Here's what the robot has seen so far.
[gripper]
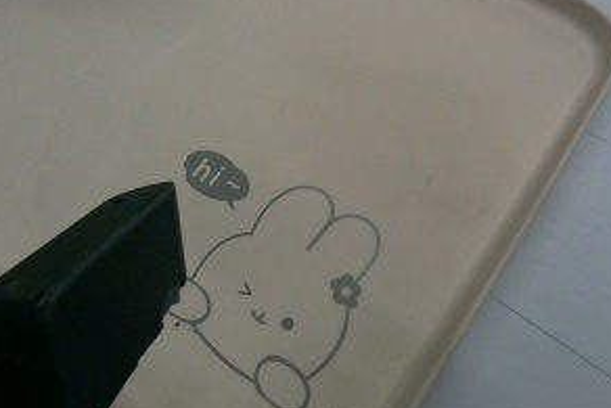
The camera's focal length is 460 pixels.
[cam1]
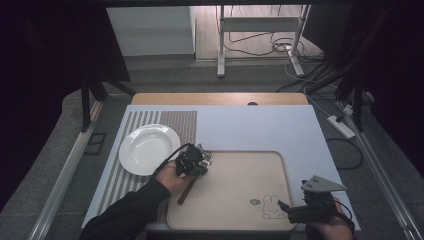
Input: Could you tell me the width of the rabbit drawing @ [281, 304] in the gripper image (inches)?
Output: I'd put it at 2.4 inches.
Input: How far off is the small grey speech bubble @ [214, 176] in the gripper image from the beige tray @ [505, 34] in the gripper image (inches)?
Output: ~6.3 inches
